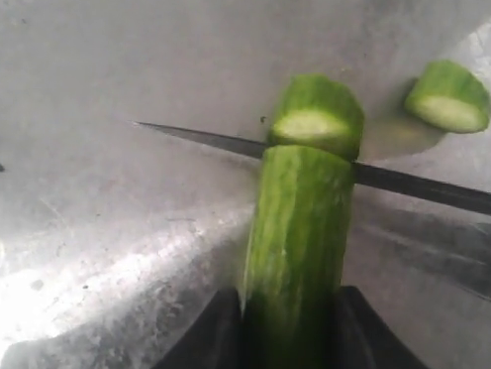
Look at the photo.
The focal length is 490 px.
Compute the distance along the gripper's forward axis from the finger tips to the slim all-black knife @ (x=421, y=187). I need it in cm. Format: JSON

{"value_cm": 4.2}

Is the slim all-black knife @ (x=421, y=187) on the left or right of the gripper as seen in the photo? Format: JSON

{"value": "right"}

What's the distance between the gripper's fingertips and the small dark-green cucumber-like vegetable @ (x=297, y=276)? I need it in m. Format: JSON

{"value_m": 0.020}

